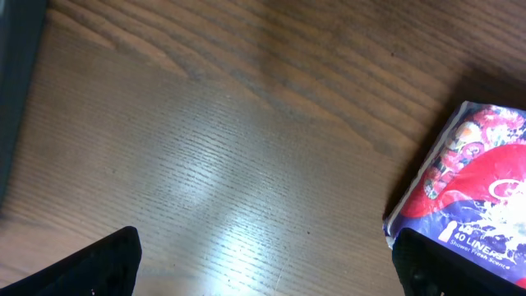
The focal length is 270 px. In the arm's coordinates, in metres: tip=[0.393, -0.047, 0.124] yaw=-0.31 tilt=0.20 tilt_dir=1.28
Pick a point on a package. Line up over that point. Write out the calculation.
Package: at (461, 206)
Spot straight below the gripper: (263, 149)
Offset right in the image ≈ 0.130 m
Offset up in the image ≈ -0.022 m
Image right, in the arm's axes = (cos(yaw), sin(yaw)) = (cos(-0.31), sin(-0.31)) = (0.952, -0.305)
Image up, in the arm's axes = (-sin(yaw), cos(yaw)) = (0.305, 0.952)
Move = offset right × image right + offset up × image up = 0.130 × (0.952, -0.305) + (-0.022) × (0.305, 0.952) = (0.117, -0.061) m
Goal = tip + move = (0.393, -0.047) + (0.117, -0.061) = (0.510, -0.108) m
Length of the move = √(0.117² + (-0.061)²) = 0.132 m
Lined up already (within 0.02 m)? 0.132 ≥ 0.02, so no
